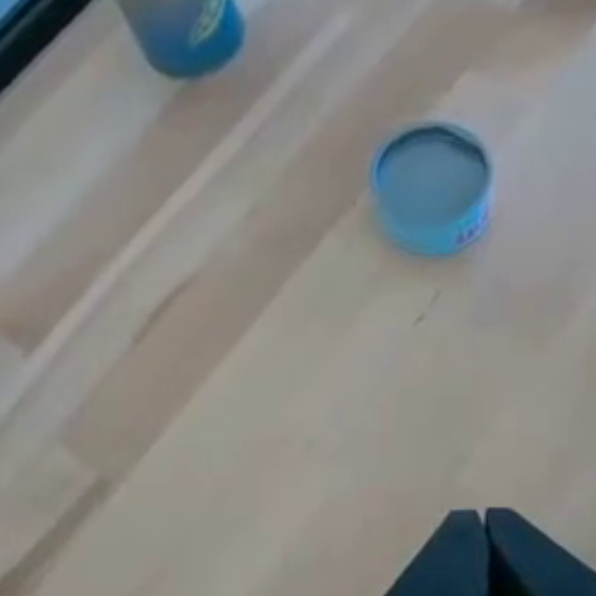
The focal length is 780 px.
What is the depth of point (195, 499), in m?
0.404
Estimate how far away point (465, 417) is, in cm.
40.4
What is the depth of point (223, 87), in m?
0.480
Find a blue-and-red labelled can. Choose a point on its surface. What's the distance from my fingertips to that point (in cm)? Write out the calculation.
Where the fingertips would meet: pixel (473, 544), depth ≈ 11.0 cm
Blue-and-red labelled can: pixel (429, 175), depth ≈ 41.9 cm
Ahead = object depth − fingertip depth = 41.9 − 11.0 = 30.9 cm
Right of the fingertips ≈ 0.5 cm
Down from the fingertips ≈ -14.5 cm
Distance = √(ahead² + right² + down²) = √(30.9² + 0.5² + (-14.5)²) = 34.1 cm
